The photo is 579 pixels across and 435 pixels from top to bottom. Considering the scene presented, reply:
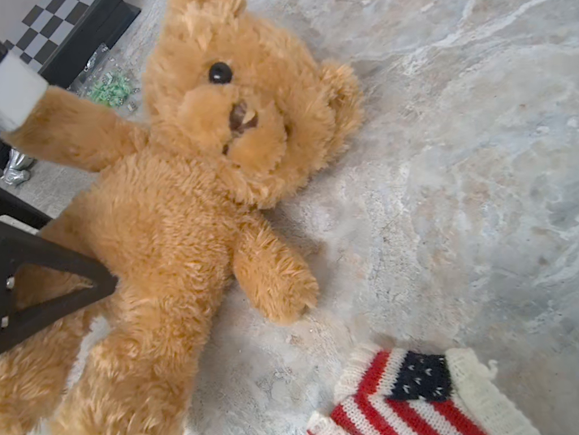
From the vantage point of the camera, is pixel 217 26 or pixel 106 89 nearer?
pixel 217 26

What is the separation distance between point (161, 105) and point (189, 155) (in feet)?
0.110

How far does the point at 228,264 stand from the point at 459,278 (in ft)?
0.479

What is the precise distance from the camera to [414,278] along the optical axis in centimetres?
24.5

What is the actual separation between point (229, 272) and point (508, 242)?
17.5 cm

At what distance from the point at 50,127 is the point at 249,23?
5.24 inches

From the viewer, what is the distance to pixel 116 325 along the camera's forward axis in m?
0.215

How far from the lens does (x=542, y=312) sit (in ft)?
0.704

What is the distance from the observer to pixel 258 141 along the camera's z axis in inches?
9.32

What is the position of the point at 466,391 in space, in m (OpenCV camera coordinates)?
(0.089, 0.084, 0.190)

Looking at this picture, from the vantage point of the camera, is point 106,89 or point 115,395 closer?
point 115,395

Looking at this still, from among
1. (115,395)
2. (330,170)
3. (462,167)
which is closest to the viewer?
(115,395)

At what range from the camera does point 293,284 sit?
23.8 cm

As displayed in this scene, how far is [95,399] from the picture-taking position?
18.1 centimetres

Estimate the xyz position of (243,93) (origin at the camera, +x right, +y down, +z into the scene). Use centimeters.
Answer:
(-2.9, -6.8, 23.7)

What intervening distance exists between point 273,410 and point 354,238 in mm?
121

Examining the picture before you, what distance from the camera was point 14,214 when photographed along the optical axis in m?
0.222

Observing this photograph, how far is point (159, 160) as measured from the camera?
24.2 cm

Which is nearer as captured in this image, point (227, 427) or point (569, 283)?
point (569, 283)

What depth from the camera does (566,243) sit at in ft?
0.739

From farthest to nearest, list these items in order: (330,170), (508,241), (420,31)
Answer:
1. (420,31)
2. (330,170)
3. (508,241)

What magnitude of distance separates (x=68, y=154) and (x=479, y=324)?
265 mm

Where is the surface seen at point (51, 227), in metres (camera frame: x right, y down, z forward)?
(-0.146, 0.006, 0.227)
